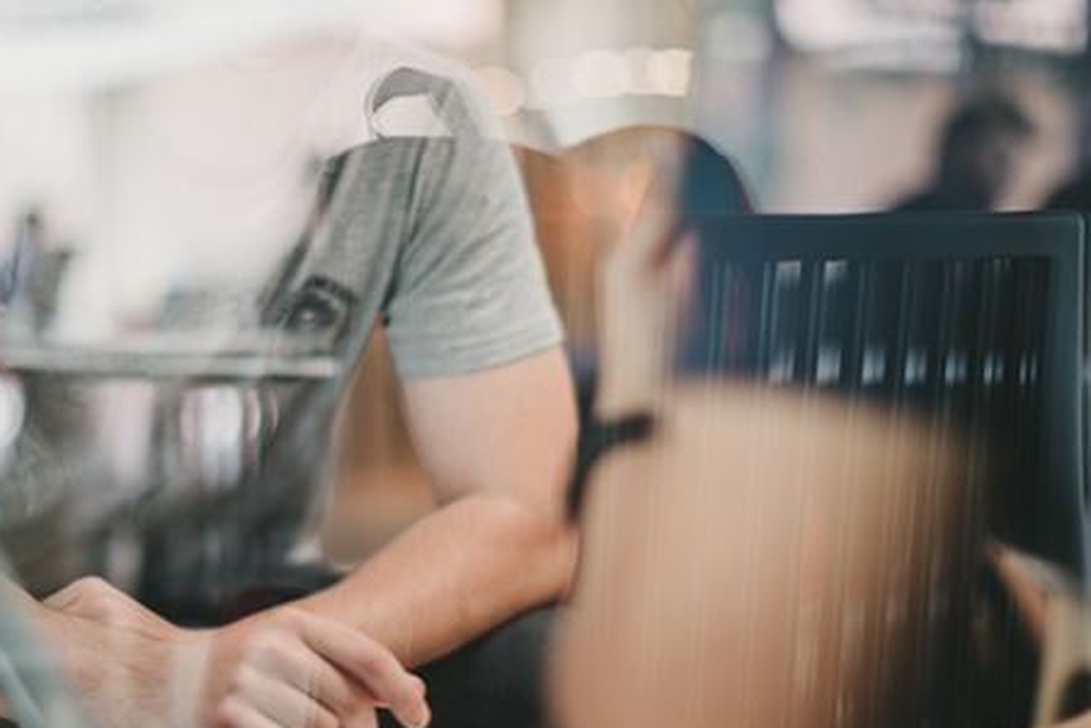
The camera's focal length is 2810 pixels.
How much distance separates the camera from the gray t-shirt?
2.27 m
